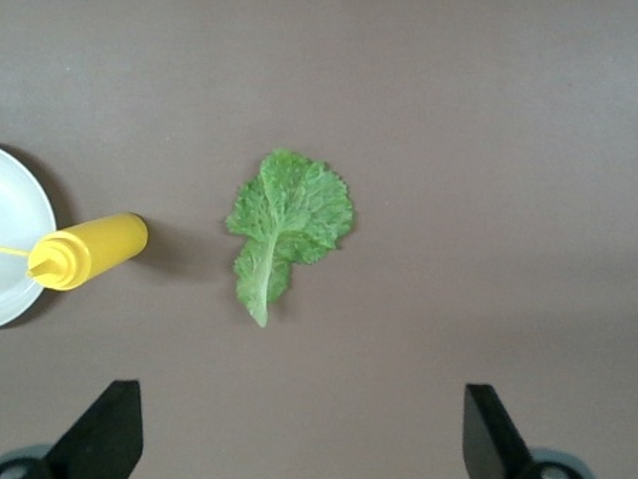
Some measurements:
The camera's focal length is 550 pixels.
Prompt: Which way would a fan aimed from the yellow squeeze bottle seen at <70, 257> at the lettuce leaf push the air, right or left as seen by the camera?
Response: Right.

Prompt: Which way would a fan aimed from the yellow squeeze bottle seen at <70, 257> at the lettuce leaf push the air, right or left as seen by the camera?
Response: Right.

